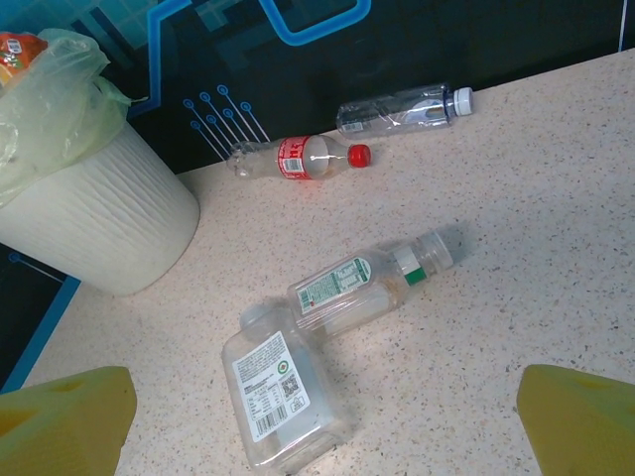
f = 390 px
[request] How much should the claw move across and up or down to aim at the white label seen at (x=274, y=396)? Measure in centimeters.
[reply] 4 left, 20 down
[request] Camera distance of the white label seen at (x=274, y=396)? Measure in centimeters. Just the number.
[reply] 34
